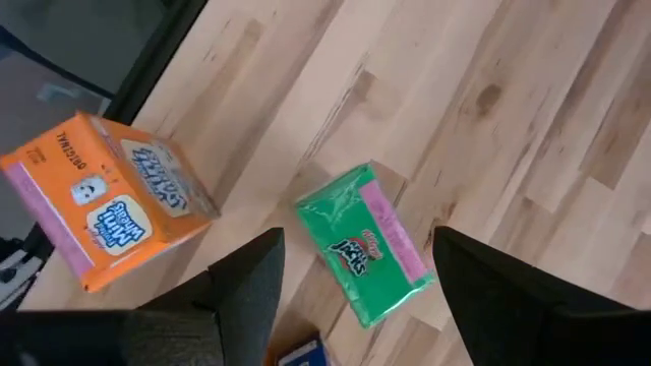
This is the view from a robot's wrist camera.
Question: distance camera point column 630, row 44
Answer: About 318 mm

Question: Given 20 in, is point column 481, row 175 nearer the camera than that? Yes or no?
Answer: Yes

